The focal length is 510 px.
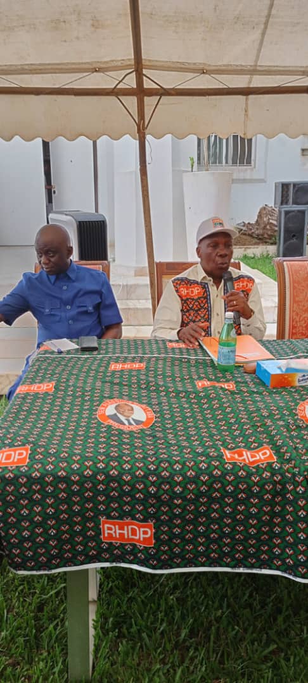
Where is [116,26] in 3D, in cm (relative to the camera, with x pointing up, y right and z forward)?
(171, -20, 276)

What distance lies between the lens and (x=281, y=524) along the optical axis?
1.16 meters

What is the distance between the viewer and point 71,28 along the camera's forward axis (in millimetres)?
2740

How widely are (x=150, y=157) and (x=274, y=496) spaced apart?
6.52 metres

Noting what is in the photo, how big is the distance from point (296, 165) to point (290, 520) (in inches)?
532

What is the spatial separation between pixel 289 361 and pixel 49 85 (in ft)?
8.75

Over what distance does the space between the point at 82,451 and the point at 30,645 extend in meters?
0.84

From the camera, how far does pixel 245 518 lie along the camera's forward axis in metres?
1.16

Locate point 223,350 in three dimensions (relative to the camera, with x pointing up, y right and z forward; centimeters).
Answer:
(-3, 25, 180)

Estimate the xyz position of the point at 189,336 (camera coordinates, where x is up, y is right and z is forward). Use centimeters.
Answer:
(2, 15, 218)

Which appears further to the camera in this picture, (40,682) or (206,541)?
(40,682)

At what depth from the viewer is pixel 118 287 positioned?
615 centimetres

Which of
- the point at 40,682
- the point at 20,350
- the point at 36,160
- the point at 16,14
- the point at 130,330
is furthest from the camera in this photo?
the point at 36,160

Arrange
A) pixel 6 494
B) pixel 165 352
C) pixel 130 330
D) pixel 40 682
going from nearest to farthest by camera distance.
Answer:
pixel 6 494, pixel 40 682, pixel 165 352, pixel 130 330

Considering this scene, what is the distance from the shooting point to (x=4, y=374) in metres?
3.86

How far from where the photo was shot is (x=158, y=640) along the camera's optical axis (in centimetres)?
160

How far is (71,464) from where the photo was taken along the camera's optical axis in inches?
45.9

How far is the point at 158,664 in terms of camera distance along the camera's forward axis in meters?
1.48

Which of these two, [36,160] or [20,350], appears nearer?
[20,350]

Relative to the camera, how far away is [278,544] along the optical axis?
1171 mm

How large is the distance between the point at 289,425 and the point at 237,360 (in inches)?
22.5

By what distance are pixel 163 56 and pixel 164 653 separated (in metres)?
3.07

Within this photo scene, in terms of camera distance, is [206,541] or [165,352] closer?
[206,541]
